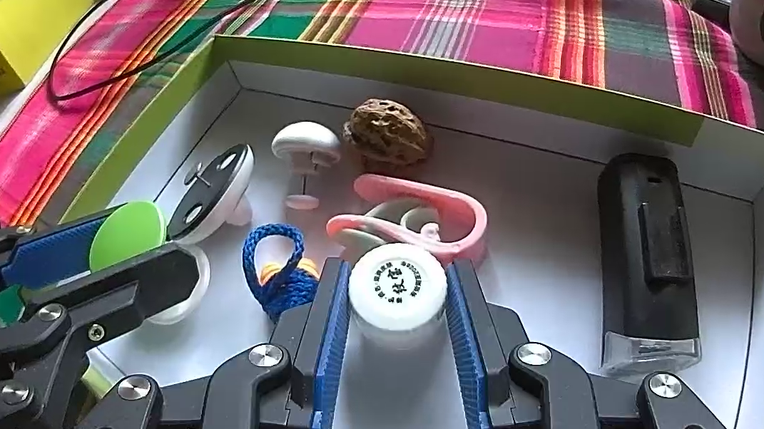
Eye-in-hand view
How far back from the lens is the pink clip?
13.0 centimeters
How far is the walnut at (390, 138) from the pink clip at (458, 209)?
3.2 centimeters
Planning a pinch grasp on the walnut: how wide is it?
2.2 centimeters
